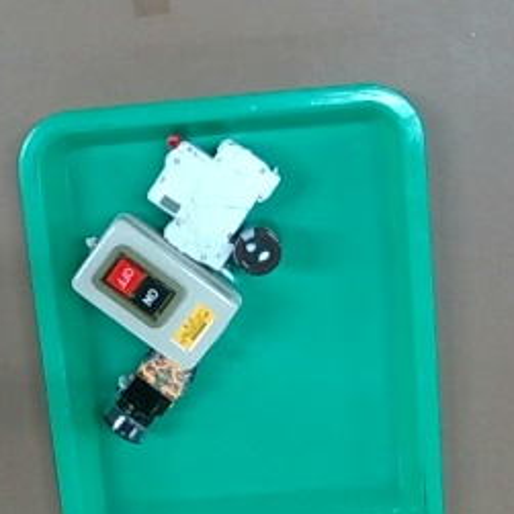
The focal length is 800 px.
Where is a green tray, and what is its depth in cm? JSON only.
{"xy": [291, 463], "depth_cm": 57.1}
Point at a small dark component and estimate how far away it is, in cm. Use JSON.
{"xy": [257, 252], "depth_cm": 49.7}
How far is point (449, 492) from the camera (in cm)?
57.3
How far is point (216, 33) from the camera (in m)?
0.527
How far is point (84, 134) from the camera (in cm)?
52.0
